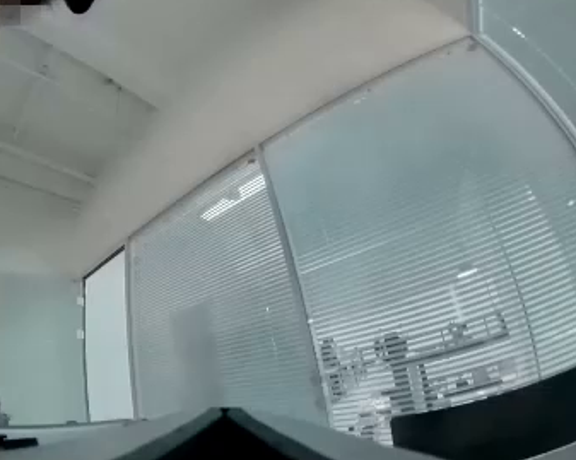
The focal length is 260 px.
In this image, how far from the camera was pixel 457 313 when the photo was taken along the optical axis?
0.787 metres

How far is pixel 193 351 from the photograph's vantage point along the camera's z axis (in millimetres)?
1146

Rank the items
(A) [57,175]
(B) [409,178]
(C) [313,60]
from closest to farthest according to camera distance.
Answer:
(B) [409,178] < (C) [313,60] < (A) [57,175]

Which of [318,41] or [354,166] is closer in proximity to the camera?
[354,166]

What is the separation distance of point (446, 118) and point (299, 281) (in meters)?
0.906

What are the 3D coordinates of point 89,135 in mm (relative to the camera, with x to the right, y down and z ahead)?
(-1893, -1028, 2065)

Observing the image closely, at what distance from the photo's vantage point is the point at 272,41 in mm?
1681

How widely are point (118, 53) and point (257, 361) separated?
2521 millimetres

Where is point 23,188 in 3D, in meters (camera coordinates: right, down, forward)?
(-2.687, -0.568, 1.837)

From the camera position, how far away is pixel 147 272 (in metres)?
1.490

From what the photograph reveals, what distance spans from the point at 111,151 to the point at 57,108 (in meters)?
0.695

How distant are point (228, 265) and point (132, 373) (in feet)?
3.197

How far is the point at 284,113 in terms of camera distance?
4.600 ft

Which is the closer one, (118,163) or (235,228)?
(235,228)

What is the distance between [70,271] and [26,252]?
1.550 feet

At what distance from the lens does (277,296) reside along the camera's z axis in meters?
1.074

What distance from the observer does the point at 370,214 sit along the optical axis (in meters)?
1.033

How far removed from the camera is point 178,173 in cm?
164.8

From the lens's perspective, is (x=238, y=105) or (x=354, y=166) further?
(x=238, y=105)

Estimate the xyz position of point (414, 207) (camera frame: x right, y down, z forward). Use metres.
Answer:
(0.472, -0.090, 0.969)

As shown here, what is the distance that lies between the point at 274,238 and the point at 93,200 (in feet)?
7.383

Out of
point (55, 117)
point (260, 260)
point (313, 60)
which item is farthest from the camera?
point (55, 117)

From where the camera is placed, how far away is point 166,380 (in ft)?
3.764
